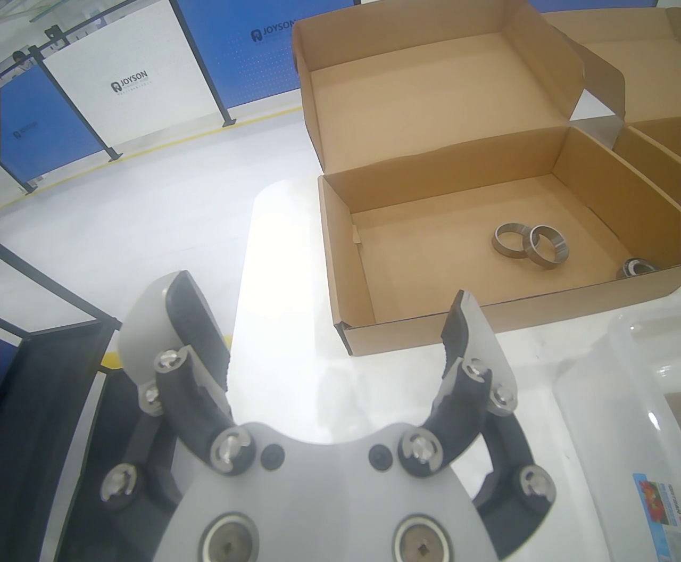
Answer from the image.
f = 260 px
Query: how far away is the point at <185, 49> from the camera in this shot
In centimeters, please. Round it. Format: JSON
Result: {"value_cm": 211}
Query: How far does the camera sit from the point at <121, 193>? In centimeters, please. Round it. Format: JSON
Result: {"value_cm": 218}
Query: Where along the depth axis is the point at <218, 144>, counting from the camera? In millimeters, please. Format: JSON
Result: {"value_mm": 2378}
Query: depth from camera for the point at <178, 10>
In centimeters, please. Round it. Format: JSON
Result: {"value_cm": 188}
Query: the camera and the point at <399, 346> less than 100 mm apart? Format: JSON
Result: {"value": false}
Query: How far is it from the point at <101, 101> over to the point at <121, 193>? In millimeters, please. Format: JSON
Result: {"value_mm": 1127}
